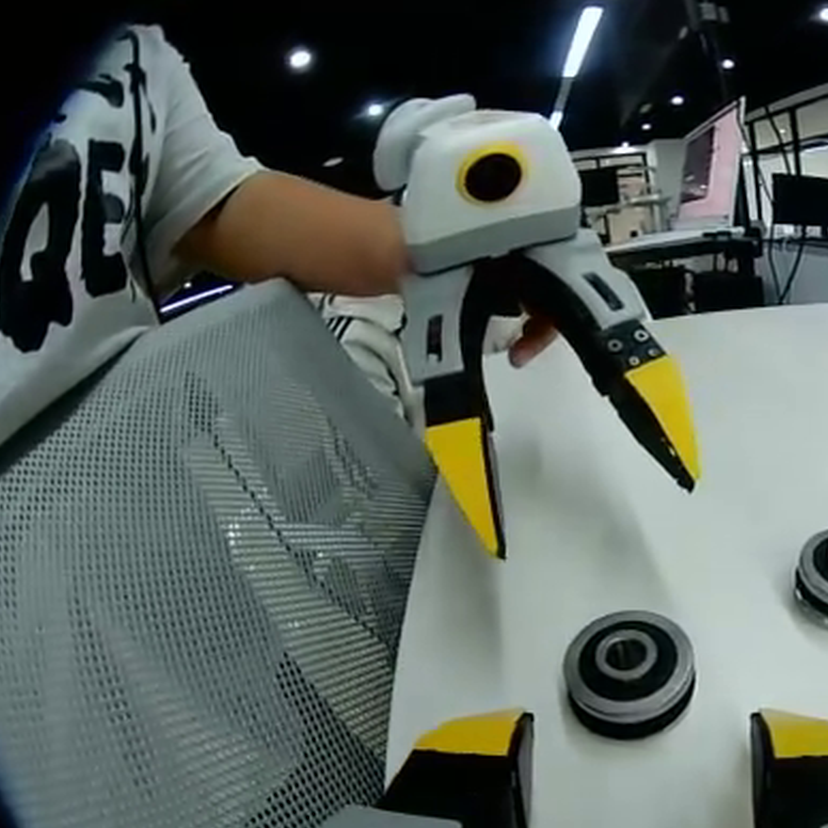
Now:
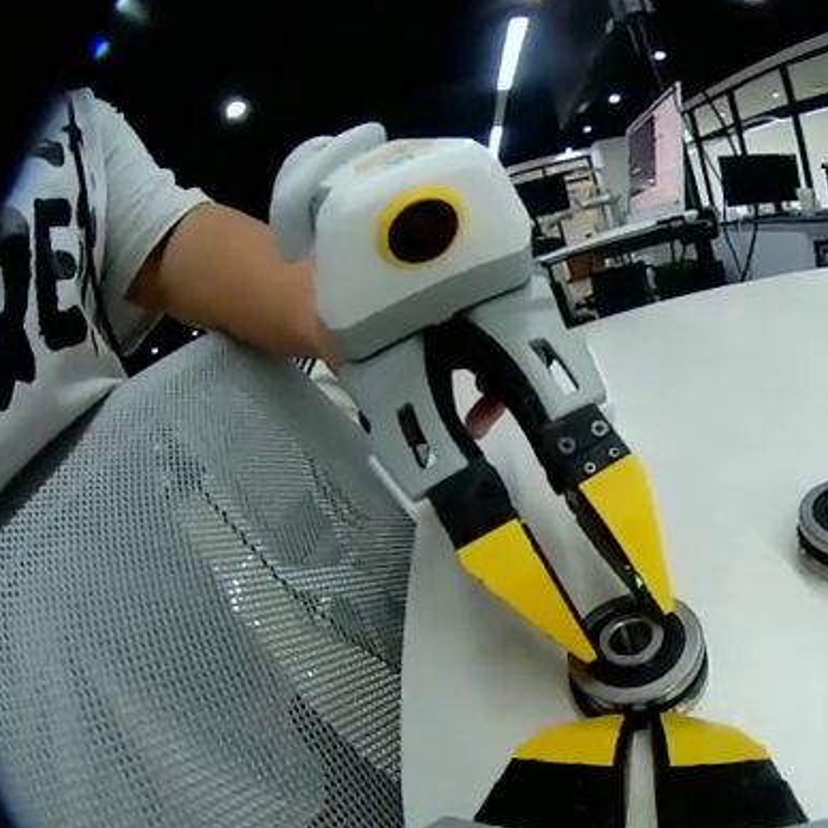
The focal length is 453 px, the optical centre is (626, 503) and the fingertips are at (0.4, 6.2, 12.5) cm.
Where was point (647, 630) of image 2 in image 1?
[643, 650]
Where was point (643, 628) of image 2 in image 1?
[639, 647]
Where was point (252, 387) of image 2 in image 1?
[283, 342]
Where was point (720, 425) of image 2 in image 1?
[737, 454]
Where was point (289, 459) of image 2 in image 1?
[308, 418]
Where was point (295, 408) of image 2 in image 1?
[322, 368]
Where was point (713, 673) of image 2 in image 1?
[699, 698]
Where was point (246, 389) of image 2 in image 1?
[276, 344]
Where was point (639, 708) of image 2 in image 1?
[626, 722]
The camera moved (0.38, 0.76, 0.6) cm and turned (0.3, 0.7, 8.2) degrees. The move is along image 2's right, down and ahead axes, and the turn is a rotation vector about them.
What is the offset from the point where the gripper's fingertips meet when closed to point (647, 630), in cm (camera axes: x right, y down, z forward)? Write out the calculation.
Match in image 1: (643, 650)
Lens distortion: too large to triangulate
Depth by eye ≈ 13.1 cm
Right of the camera = (x - centre x) · depth / focal length = (647 - 626) · 13.1 / 453 = 0.6 cm
Down from the camera = (y - centre y) · depth / focal length = (630 - 503) · 13.1 / 453 = 3.7 cm
Offset = (right, down, depth) - fingertips = (0.6, 3.7, 13.1) - (0.4, 6.2, 12.5) = (0.2, -2.5, 0.6) cm
Is that point where the fingertips would close? no
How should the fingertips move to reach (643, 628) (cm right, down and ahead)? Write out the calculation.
Match in image 1: (639, 647)
Lens distortion: too large to triangulate
Depth by eye ≈ 13.2 cm
Right of the camera = (x - centre x) · depth / focal length = (643 - 626) · 13.2 / 453 = 0.5 cm
Down from the camera = (y - centre y) · depth / focal length = (628 - 503) · 13.2 / 453 = 3.6 cm
Offset = (right, down, depth) - fingertips = (0.5, 3.6, 13.2) - (0.4, 6.2, 12.5) = (0.1, -2.6, 0.7) cm
Is that point where the fingertips would close? no
